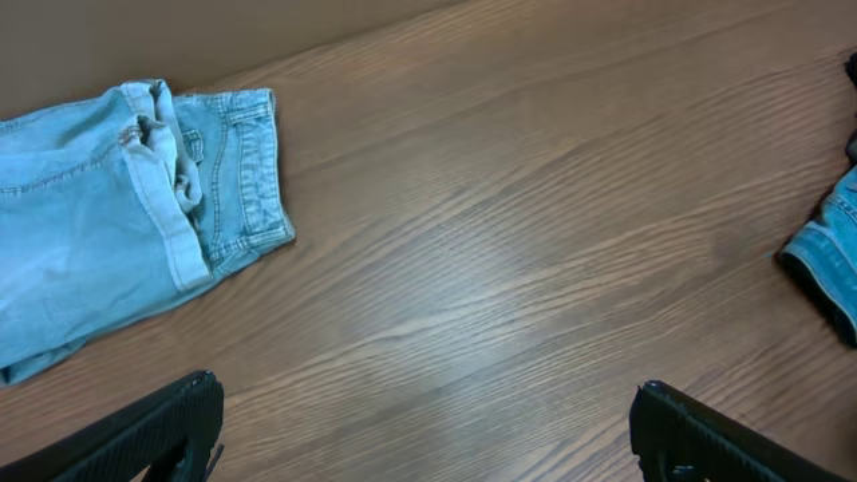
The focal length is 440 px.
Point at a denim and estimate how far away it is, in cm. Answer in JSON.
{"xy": [141, 208], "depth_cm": 42.1}
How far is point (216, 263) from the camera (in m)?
0.446
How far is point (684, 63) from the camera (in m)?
0.559
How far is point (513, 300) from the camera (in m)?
0.463
